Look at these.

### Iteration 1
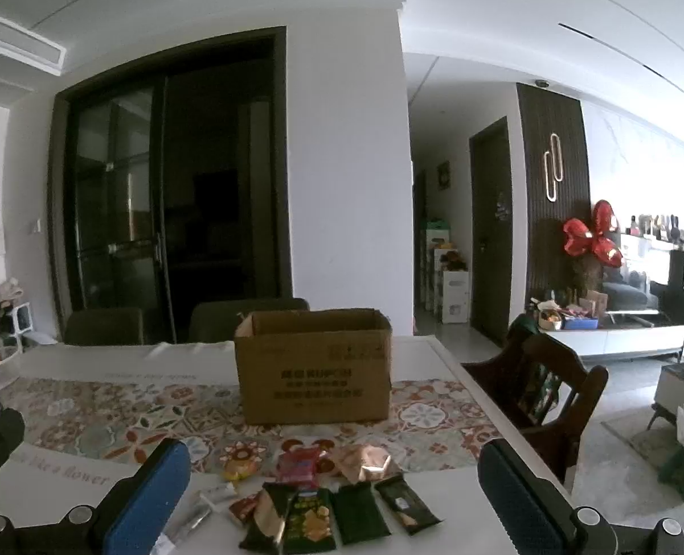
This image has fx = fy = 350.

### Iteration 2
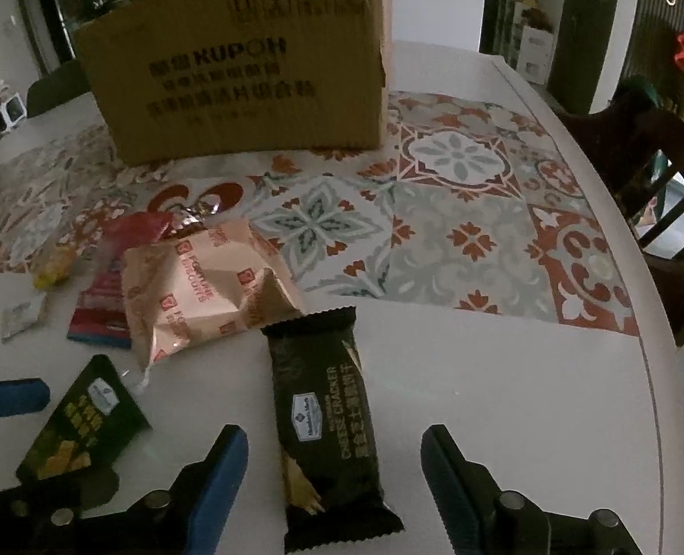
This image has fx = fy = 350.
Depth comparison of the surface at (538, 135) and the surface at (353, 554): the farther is the surface at (538, 135).
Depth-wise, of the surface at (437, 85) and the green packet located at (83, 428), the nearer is the green packet located at (83, 428).
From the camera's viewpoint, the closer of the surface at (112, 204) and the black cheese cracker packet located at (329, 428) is the black cheese cracker packet located at (329, 428).
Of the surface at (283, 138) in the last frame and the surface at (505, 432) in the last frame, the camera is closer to the surface at (505, 432) in the last frame.
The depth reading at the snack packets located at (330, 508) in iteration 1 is 1.0 ft.
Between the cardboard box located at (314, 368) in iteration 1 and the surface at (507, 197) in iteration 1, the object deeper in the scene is the surface at (507, 197) in iteration 1.
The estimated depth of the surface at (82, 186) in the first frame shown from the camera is 5.6 ft.
